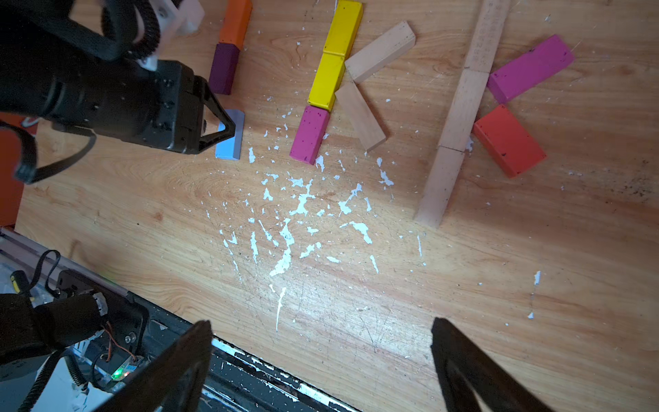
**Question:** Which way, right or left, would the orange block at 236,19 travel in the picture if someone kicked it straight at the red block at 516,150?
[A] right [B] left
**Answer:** A

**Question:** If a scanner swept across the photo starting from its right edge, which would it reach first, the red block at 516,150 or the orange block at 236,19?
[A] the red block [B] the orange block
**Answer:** A

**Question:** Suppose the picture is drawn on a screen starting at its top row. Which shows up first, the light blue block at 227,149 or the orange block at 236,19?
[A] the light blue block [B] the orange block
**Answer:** B

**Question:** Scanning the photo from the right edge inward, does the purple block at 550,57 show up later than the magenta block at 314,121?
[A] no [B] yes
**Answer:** A

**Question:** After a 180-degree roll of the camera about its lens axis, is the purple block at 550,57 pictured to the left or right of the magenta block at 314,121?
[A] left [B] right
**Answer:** A

